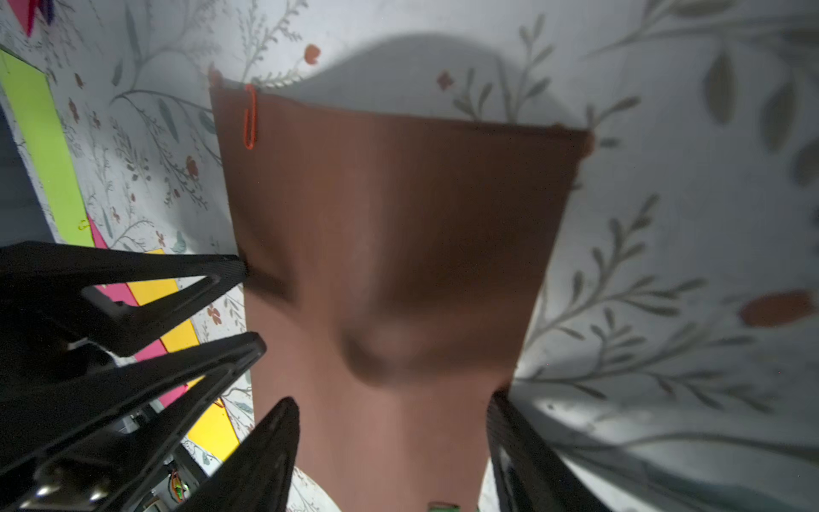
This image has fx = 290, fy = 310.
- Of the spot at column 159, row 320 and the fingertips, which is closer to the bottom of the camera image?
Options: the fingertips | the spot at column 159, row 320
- the fingertips
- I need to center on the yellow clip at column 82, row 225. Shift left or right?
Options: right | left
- left
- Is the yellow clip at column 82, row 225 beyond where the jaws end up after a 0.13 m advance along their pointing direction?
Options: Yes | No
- Yes
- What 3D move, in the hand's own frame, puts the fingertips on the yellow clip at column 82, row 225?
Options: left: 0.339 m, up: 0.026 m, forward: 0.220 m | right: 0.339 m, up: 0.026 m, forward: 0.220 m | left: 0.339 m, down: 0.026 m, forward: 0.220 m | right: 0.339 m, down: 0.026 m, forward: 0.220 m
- left: 0.339 m, down: 0.026 m, forward: 0.220 m
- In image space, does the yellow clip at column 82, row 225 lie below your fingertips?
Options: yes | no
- no
